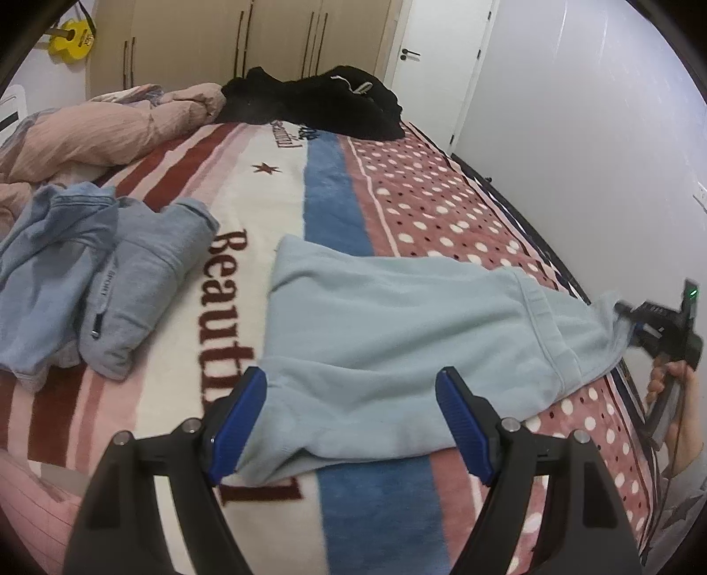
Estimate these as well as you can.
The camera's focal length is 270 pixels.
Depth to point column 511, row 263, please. 34.2 centimeters.
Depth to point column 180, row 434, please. 6.4 centimeters.
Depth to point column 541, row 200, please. 143.8 centimeters.
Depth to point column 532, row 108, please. 127.8 centimeters.
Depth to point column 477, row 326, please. 23.7 centimeters.
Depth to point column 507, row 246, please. 37.1 centimeters.
